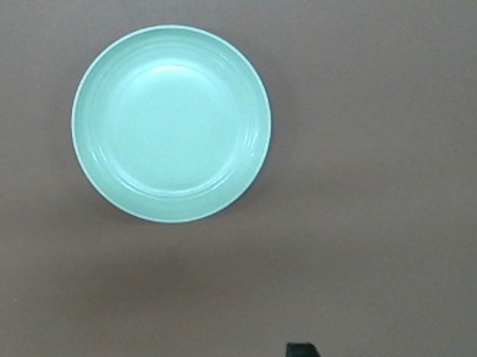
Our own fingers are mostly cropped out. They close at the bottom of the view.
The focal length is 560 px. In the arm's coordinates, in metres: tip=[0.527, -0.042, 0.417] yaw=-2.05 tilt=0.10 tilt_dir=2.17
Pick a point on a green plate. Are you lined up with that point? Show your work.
Green plate: pixel (170, 105)
Where the gripper would land: (166, 134)
Offset right in the image ≈ 0.005 m
Offset up in the image ≈ 0.029 m
Image right, in the arm's axes = (cos(yaw), sin(yaw)) = (cos(-2.05), sin(-2.05)) = (-0.461, -0.887)
Image up, in the arm's axes = (-sin(yaw), cos(yaw)) = (0.887, -0.461)
Move = offset right · image right + offset up · image up = 0.005 · (-0.461, -0.887) + 0.029 · (0.887, -0.461) = (0.023, -0.018) m
Target = tip + move = (0.527, -0.042) + (0.023, -0.018) = (0.550, -0.060) m
Distance to move = √(0.023² + (-0.018)²) = 0.029 m
Lined up (within 0.02 m)? 0.029 ≥ 0.02, so no
